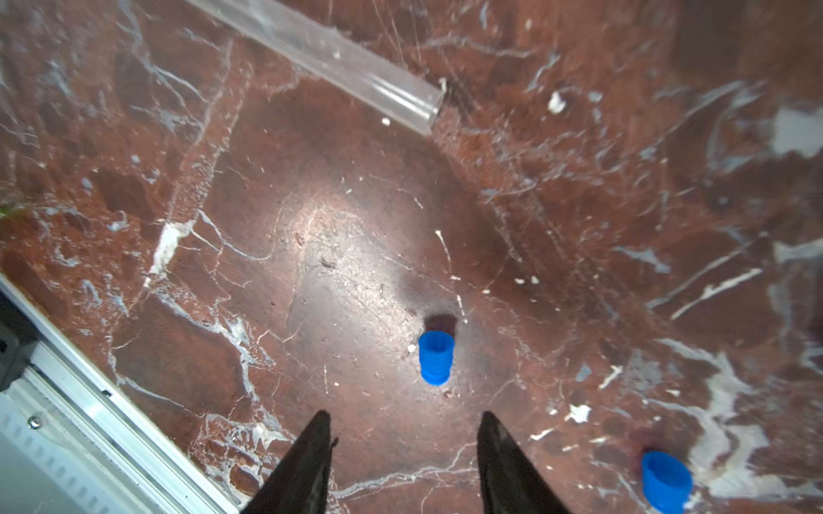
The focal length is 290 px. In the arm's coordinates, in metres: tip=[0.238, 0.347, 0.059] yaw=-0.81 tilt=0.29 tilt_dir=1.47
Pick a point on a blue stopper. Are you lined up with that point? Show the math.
Blue stopper: pixel (435, 341)
Going straight down, the gripper lands at: (419, 358)
Error right in the image ~ 0.007 m
Error up in the image ~ 0.006 m
Image right, in the arm's axes = (cos(yaw), sin(yaw)) = (cos(-0.81), sin(-0.81)) = (0.689, -0.724)
Image up, in the arm's axes = (-sin(yaw), cos(yaw)) = (0.724, 0.689)
Move = error right * image right + error up * image up = 0.007 * (0.689, -0.724) + 0.006 * (0.724, 0.689) = (0.009, -0.001) m
Goal = tip + move = (0.238, 0.347) + (0.009, -0.001) = (0.247, 0.346) m
Length of the move = sqrt(0.009**2 + (-0.001)**2) = 0.009 m
Lined up (within 0.02 m)? 0.009 < 0.02, so yes
